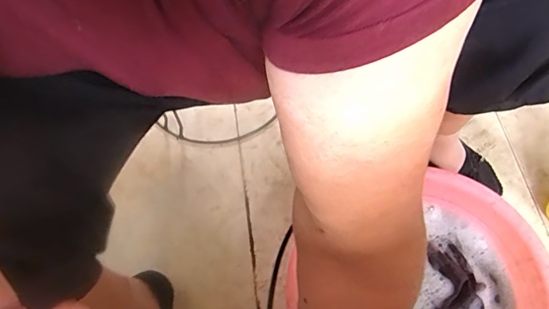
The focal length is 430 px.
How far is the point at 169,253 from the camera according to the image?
740 mm

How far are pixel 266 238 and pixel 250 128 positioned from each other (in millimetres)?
234

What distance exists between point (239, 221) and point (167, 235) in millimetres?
128

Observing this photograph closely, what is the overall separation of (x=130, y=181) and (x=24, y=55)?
21.67 inches

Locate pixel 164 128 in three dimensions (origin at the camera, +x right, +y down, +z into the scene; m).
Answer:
(-0.201, -0.047, 0.830)

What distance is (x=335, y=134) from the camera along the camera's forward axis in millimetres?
197

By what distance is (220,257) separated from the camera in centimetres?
72.2

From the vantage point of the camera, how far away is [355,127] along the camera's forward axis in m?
0.192

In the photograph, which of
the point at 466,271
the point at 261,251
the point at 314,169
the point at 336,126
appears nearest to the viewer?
the point at 336,126

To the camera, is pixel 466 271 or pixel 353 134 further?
pixel 466 271

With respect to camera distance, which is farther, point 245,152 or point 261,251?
point 245,152

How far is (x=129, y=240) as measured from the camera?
0.755 m

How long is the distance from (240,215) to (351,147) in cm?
56.3

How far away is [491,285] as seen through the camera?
0.577 meters

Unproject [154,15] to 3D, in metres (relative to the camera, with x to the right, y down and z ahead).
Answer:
(-0.053, -0.062, 0.203)

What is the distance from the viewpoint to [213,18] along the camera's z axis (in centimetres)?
18.4

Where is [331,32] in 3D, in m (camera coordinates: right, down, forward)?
(0.021, -0.044, 0.157)

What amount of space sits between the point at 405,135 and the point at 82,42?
0.598 ft

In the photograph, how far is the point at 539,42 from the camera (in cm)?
46.2

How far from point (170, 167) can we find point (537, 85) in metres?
0.600

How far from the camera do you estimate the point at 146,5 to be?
19.8 centimetres

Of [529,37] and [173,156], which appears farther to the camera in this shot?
[173,156]

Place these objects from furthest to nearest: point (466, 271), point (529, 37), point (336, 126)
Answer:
point (466, 271) > point (529, 37) > point (336, 126)
